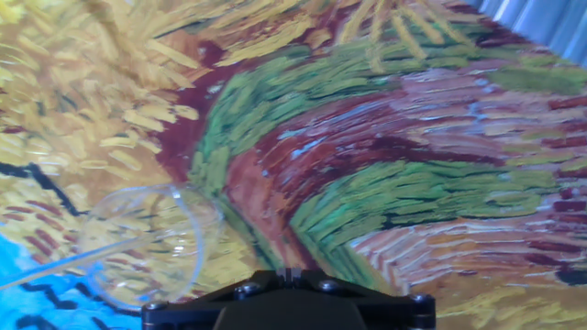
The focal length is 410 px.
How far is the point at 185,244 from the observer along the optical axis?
0.431 metres

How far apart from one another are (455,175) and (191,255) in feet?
0.936

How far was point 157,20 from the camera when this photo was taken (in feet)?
1.386

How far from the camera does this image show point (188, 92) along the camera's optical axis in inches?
16.73

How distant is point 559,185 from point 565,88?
0.100 meters

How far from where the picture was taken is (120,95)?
42.5 centimetres

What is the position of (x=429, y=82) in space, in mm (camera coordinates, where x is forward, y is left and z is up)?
(426, -137, 81)

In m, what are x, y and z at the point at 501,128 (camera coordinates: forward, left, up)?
(0.427, -0.210, 0.033)

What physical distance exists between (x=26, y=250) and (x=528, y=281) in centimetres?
52.2

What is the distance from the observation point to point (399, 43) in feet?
1.393

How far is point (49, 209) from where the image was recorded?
1.412ft

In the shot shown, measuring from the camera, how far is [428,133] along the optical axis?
0.427 metres

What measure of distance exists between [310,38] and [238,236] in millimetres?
217

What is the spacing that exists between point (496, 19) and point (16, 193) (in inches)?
20.61

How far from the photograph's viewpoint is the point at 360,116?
427mm

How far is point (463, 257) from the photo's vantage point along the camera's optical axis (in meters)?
0.430

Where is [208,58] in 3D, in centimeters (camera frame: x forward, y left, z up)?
(42.3, 8.9, 10.5)

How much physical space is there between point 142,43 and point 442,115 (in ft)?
1.033
